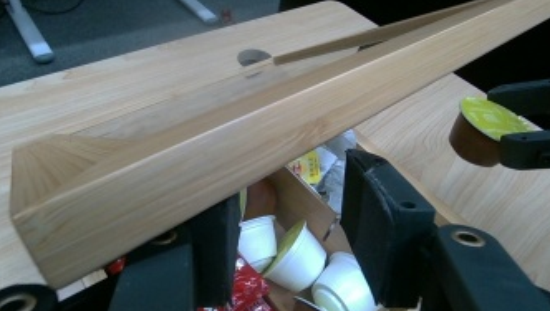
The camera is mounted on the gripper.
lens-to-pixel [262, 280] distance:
0.198 metres
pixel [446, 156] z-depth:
0.420 metres
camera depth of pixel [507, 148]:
0.222 metres
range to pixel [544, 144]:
0.214 metres
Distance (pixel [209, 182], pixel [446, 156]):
0.407 metres
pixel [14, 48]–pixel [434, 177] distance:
1.722 metres
